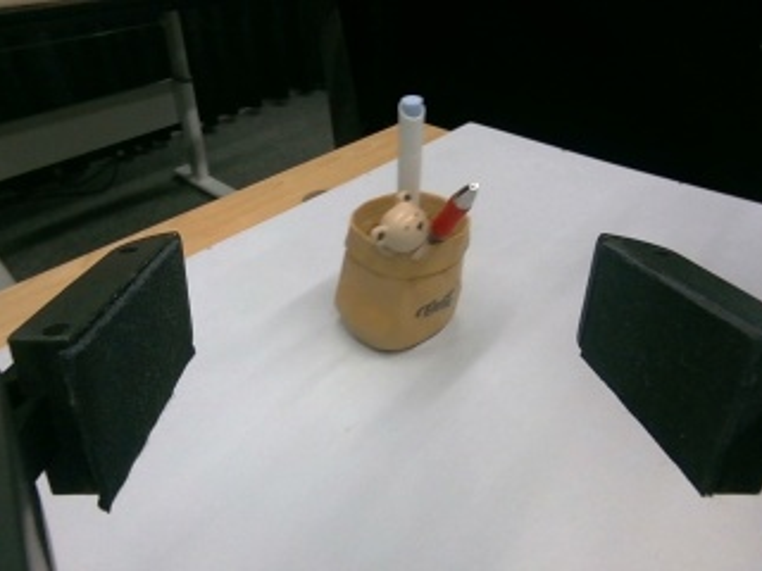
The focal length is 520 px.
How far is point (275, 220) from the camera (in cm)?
47.5
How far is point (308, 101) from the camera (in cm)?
272.8
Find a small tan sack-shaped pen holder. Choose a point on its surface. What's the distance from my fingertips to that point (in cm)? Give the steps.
Where the fingertips would meet: pixel (372, 263), depth ≈ 10.8 cm
Small tan sack-shaped pen holder: pixel (396, 291), depth ≈ 30.7 cm
Ahead = object depth - fingertip depth = 30.7 - 10.8 = 19.9 cm
Right of the fingertips ≈ 2.3 cm
Down from the fingertips ≈ 0.8 cm
Straight-line distance = √(ahead² + right² + down²) = √(19.9² + 2.3² + 0.8²) = 20.0 cm
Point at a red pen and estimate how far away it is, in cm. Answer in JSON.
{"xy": [460, 203], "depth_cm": 25.6}
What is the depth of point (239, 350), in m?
0.34
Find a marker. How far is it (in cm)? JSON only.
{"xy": [410, 103], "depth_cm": 25.8}
